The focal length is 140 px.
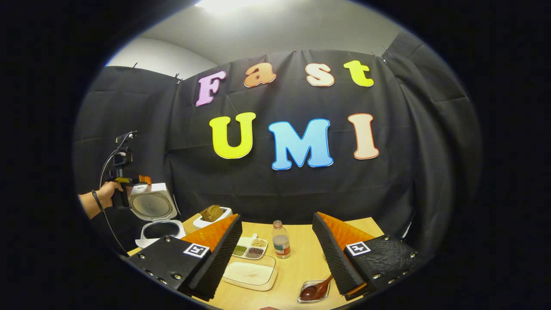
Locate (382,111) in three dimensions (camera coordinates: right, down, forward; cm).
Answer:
(66.4, -32.5, 63.1)

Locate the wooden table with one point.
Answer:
[301,262]

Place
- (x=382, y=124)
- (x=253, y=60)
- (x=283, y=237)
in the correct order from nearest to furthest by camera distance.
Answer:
(x=283, y=237) < (x=382, y=124) < (x=253, y=60)

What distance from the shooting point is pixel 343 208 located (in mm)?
683

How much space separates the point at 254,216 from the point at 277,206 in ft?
0.591

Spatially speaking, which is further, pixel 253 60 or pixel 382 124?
pixel 253 60

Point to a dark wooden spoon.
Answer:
(316, 290)

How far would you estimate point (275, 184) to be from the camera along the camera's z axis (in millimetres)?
770

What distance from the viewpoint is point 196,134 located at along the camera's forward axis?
0.859 m

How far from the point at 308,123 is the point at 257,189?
1.696ft

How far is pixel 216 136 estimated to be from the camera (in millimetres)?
831

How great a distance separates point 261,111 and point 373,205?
36.93 inches

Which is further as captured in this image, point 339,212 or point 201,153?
point 201,153

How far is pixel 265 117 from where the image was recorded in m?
0.786

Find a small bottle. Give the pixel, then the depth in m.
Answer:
[280, 240], 0.390 m

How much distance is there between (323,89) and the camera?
0.722m

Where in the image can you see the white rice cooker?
[159,230]

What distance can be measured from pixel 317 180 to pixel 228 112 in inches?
28.39

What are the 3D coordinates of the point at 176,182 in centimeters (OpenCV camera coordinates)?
(-76.8, 22.0, 84.1)

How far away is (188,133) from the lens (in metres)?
0.871

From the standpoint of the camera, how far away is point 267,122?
2.572 feet
